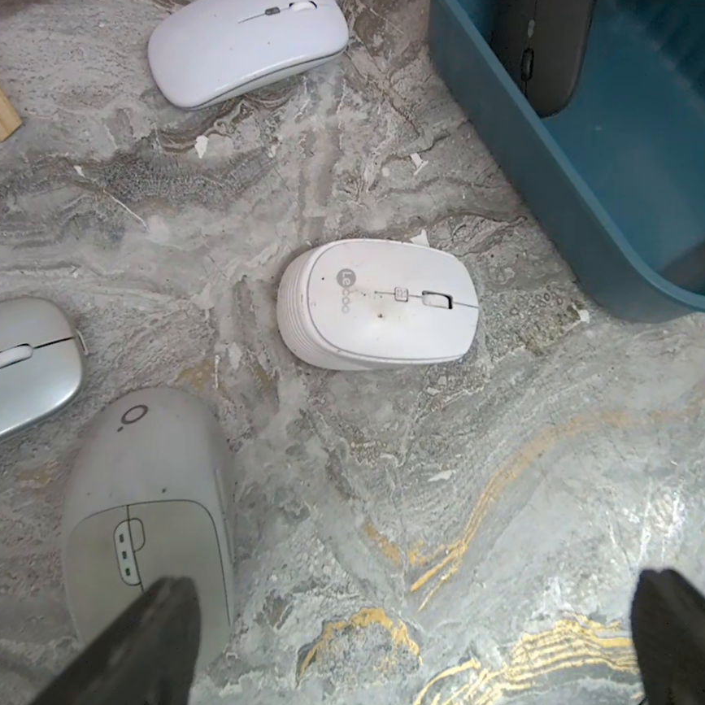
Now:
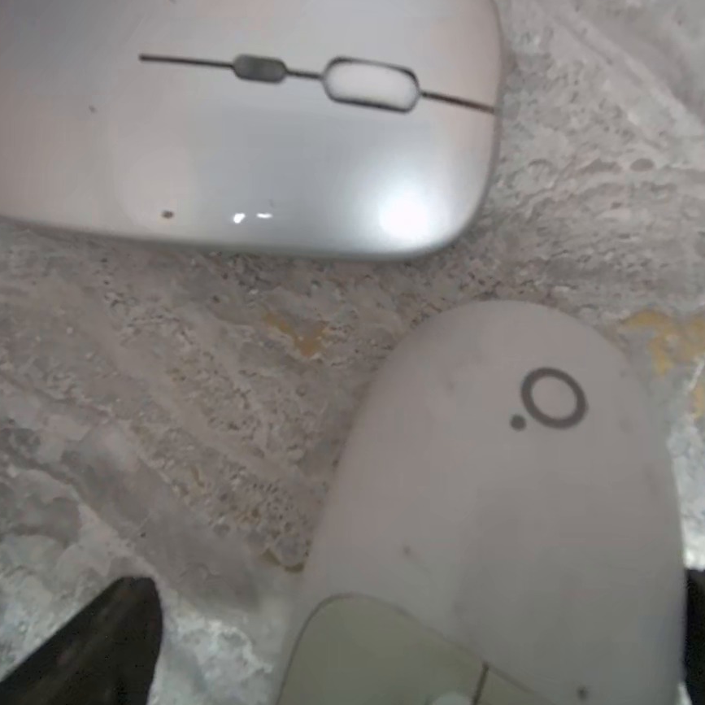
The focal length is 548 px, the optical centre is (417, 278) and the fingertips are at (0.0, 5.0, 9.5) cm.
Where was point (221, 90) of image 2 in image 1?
out of view
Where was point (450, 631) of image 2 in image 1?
[111, 505]
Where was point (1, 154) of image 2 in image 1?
out of view
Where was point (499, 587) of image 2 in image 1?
[116, 478]
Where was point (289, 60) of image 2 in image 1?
out of view
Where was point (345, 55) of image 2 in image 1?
out of view
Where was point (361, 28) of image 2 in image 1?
[0, 339]
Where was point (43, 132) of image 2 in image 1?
out of view
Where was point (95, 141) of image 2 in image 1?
out of view
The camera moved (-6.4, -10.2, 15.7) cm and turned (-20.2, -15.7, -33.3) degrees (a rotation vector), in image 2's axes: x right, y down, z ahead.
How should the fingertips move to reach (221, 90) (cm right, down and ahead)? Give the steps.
Match in image 1: out of view, so can't triangulate
Estimated depth ≈ 9.3 cm
Right of the camera ≈ -3.3 cm
Down from the camera ≈ -3.0 cm
From the fingertips = (right, down, depth) − fingertips = (-3.3, -3.0, 9.3) − (0.0, 5.0, 9.5) = (-3.3, -8.0, -0.2) cm
Between the fingers? no
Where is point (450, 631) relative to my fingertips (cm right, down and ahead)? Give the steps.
Match in image 1: (111, 505)
Lens distortion: small
Without the rotation = (111, 505) rotated by (20.2, 15.7, 33.3) degrees = (274, 162)
Parallax in y = 162 − 631 = -469 px
Pixels from centre = 162 − 278 = -116 px
Depth = (focal length × move down − pixels from centre × move ahead) / parallax = (548 × (-10.2) − (-116) × 15.7) / (-469) = (-5589.6 − (-1821.2)) / (-469) = -3768.4 / (-469) = 8.0 cm
Right of the camera ≈ 0.5 cm
Down from the camera ≈ 4.8 cm
From the fingertips = (right, down, depth) − fingertips = (0.5, 4.8, 8.0) − (0.0, 5.0, 9.5) = (0.5, -0.2, -1.5) cm
Between the fingers? yes
